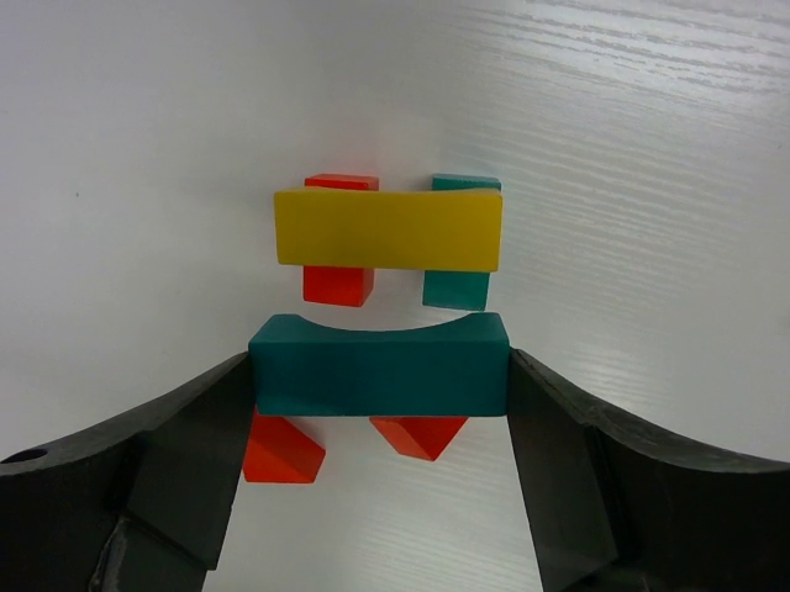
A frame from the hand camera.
What is the true length of the yellow block at (442, 231), not its size in pixels?
1: 0.07 metres 2: 0.16 metres
1
At what distance from the camera does the yellow block at (442, 231) appear?
1: 0.16 metres 2: 0.11 metres
1
Which is more close to camera, the red block at (280, 455) or the teal block at (446, 369)?
1: the teal block 2: the red block
1
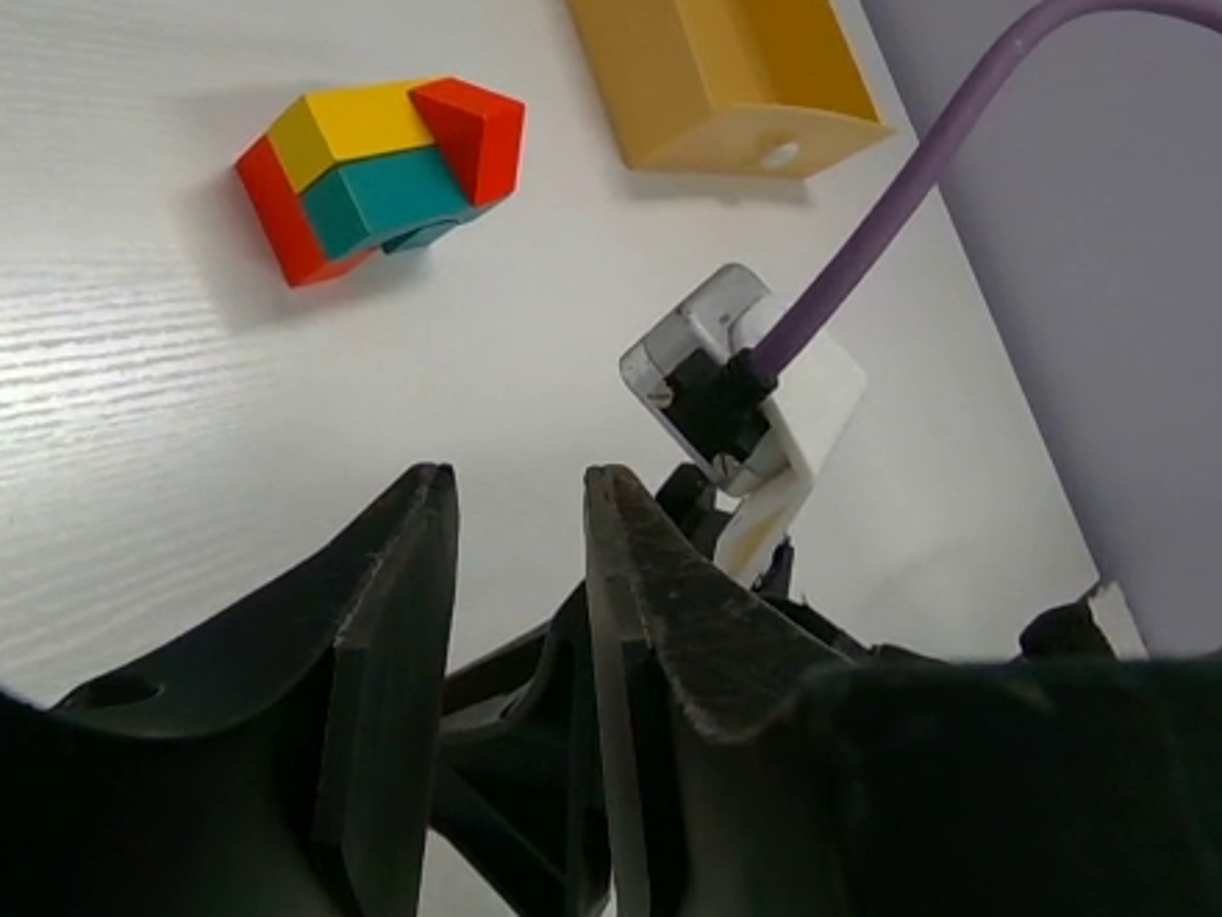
At what distance from the camera does the red block at (479, 126) appear?
1: 0.76 metres 2: 1.51 metres 3: 0.19 metres 4: 0.38 metres
4
